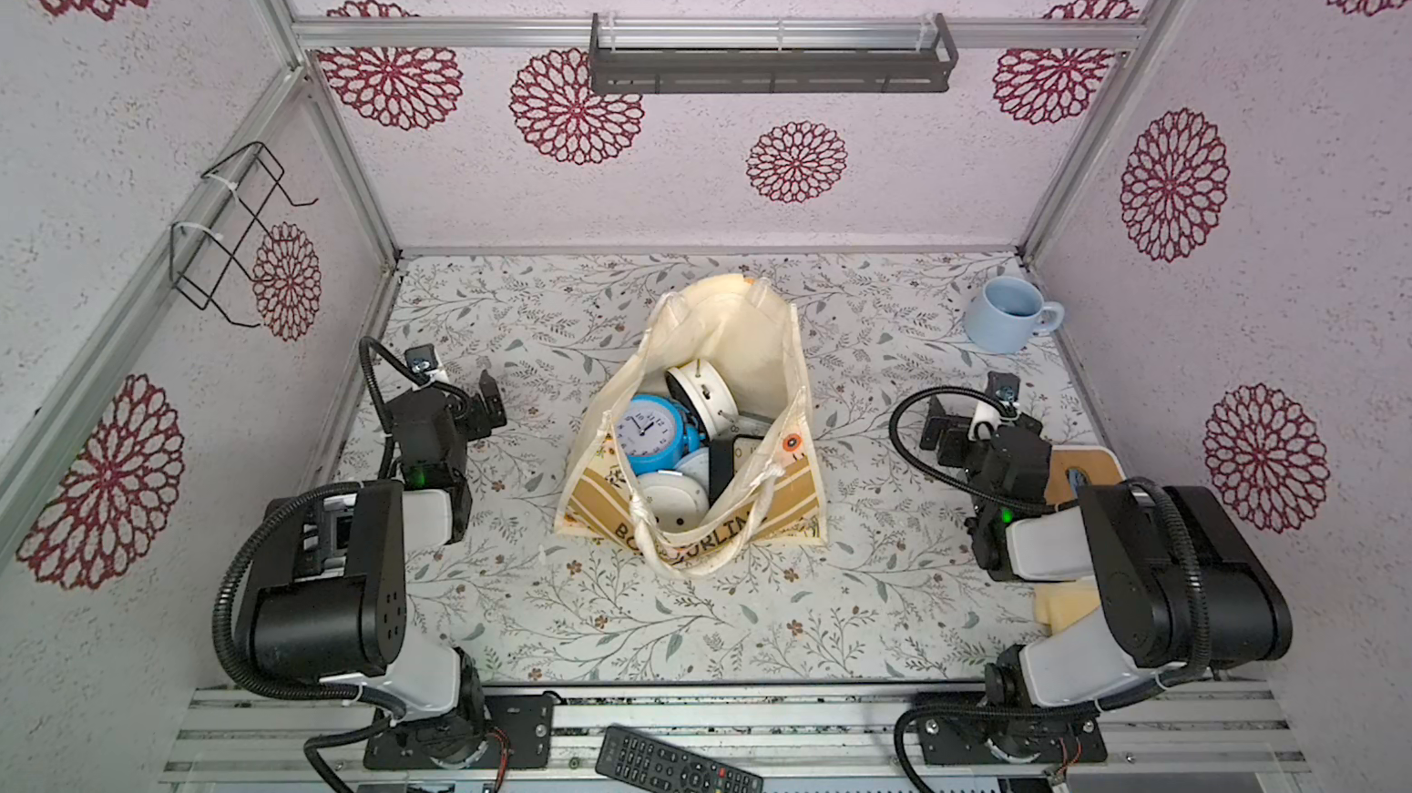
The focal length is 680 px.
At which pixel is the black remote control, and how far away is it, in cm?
(624, 754), 72.3 cm
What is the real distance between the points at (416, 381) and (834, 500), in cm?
56.8
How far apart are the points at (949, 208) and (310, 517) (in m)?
1.093
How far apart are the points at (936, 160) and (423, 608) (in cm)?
102.2
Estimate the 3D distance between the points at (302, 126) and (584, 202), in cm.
44.4
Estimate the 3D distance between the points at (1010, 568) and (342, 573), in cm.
62.0
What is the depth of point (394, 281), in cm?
122.0
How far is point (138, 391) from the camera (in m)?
0.704
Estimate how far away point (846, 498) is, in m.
0.936
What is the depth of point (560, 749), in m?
0.747
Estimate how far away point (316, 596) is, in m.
0.465
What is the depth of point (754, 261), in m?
1.229
